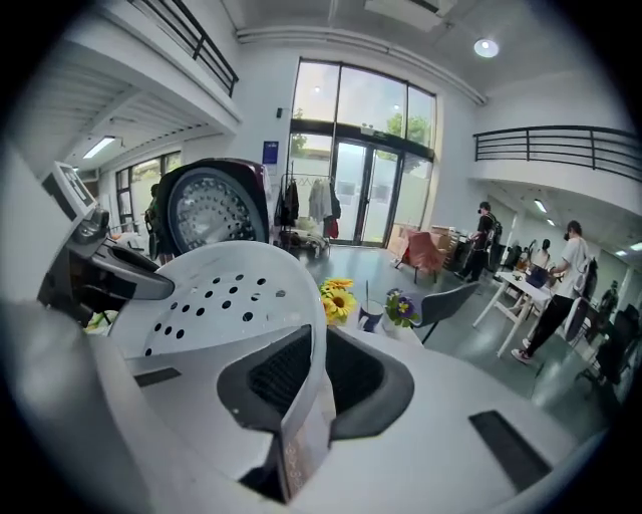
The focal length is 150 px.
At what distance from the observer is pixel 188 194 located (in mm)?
218

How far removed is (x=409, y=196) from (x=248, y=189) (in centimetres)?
413.6

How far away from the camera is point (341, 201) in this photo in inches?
129.26

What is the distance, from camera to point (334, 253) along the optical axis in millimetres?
3127

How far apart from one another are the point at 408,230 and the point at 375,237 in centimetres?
143.1

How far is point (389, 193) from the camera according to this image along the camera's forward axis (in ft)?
10.788

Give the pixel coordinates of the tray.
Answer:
(226, 291)

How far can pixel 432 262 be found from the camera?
217.5 centimetres

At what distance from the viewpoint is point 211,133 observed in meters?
2.140

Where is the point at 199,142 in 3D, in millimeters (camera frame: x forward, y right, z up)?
(2188, -2516, 2320)

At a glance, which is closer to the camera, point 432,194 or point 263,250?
point 263,250

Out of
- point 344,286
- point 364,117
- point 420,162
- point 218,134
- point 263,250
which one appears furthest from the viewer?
point 420,162

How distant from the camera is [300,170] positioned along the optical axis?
2905mm

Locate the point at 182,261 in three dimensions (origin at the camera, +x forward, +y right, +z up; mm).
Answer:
(157, -181, -9)

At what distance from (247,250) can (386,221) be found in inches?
152.02

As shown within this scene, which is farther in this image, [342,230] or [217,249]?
[342,230]

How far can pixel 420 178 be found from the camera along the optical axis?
10.472 feet

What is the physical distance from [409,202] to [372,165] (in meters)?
1.337
